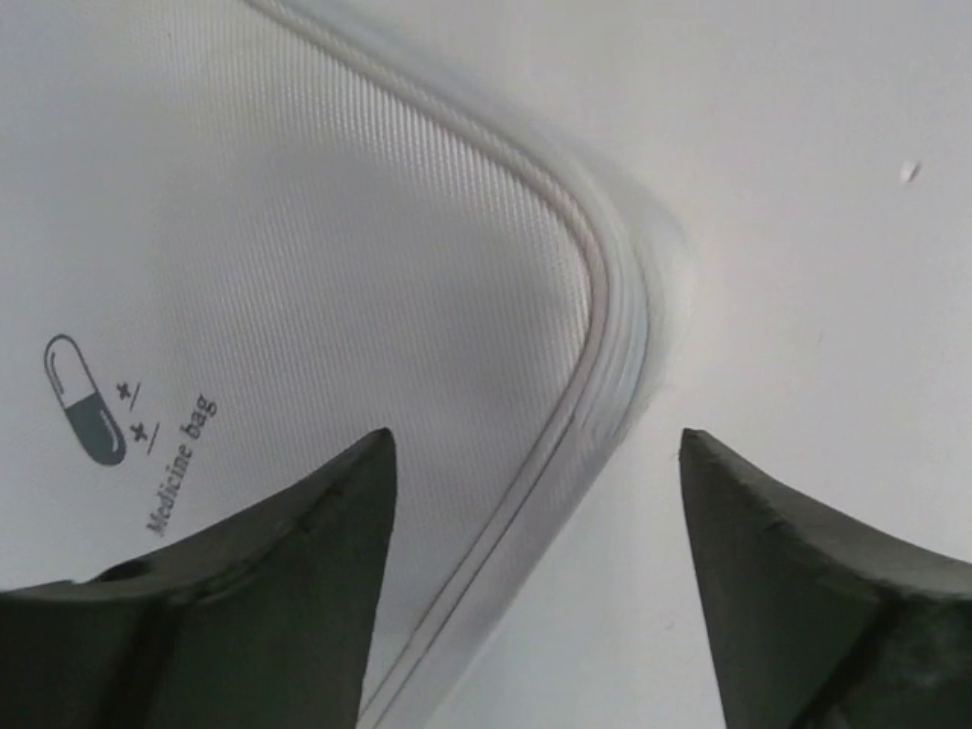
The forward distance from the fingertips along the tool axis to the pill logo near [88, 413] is 37 mm.
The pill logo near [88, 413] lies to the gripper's left.
